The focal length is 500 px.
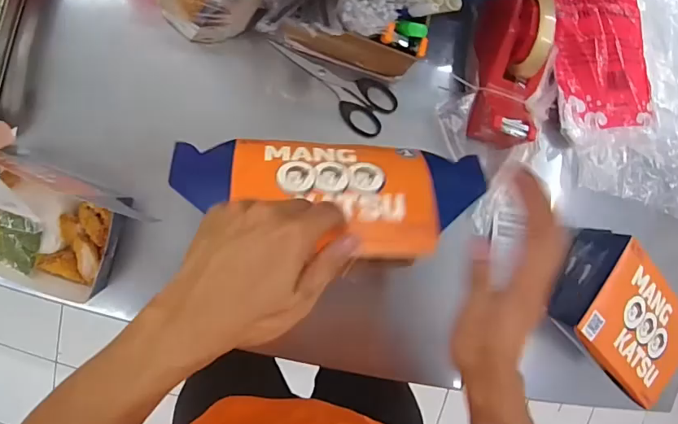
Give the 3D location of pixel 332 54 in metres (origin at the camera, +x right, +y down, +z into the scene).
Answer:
(-0.003, -0.162, 0.498)

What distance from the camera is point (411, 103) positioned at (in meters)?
0.537

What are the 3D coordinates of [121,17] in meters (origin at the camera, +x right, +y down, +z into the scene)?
(-0.255, -0.242, 0.533)

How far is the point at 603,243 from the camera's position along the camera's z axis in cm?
50.0

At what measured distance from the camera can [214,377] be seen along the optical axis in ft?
2.592

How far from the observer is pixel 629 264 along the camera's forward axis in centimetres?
44.0

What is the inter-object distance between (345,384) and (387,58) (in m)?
0.551

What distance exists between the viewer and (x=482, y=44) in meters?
0.510

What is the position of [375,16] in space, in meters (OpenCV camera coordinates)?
(0.038, -0.174, 0.427)

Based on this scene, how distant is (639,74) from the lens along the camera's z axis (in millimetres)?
516

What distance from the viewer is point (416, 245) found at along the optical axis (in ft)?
1.353

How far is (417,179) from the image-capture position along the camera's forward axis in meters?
0.428

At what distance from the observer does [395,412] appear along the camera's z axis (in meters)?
0.744
